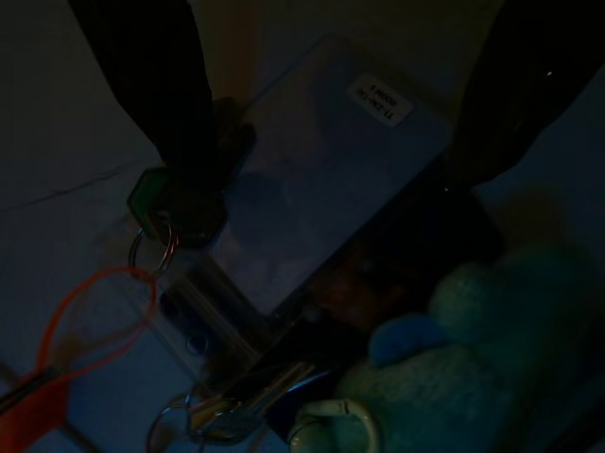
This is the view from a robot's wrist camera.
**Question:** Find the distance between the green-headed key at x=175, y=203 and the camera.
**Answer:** 10.1 centimeters

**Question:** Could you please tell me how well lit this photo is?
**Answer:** Very dark and underexposed.

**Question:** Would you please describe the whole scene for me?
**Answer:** Two dark gripper fingers reach in from the top over a cluster of small items on a pale surface. There is a flat, pale rectangular item with a small printed label, some metal rings and keys, and an orange-red loop on the left. A fuzzy teal object with a blue part sits at the lower right, near a pale ring-shaped clip.

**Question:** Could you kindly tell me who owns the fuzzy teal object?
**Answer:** I'm sorry, but I can't tell who owns it from the photo.

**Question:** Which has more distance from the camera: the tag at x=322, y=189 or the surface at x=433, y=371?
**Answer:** the tag at x=322, y=189

